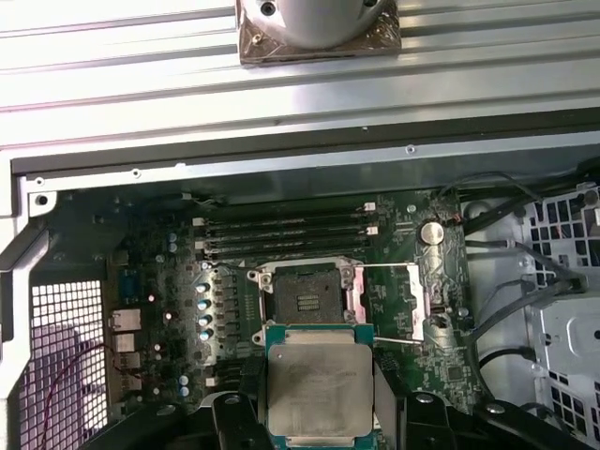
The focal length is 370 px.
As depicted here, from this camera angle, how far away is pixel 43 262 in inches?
8.25

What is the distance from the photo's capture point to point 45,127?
364mm

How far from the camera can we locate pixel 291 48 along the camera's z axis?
1.179 ft

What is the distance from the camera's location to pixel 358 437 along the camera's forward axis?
15.5cm

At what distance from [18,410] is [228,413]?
0.173 meters

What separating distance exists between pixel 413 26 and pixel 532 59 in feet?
0.389

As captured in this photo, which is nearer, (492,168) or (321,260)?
(492,168)

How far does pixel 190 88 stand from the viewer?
1.212ft

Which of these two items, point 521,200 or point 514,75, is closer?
point 521,200

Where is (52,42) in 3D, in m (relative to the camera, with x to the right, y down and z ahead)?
(-0.246, -0.188, 0.370)

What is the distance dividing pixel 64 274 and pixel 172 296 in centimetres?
9.6

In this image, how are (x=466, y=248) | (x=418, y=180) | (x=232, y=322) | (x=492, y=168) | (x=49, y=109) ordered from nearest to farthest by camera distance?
(x=492, y=168) < (x=418, y=180) < (x=232, y=322) < (x=466, y=248) < (x=49, y=109)

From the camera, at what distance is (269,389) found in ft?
0.508

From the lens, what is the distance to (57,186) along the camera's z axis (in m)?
0.187

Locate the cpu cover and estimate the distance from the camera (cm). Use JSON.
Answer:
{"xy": [388, 300], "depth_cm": 32.6}

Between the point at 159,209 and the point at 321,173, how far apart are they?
15.1cm

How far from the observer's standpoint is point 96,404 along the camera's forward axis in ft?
0.907

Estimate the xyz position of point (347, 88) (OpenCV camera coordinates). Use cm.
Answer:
(4.9, -13.8, 36.4)
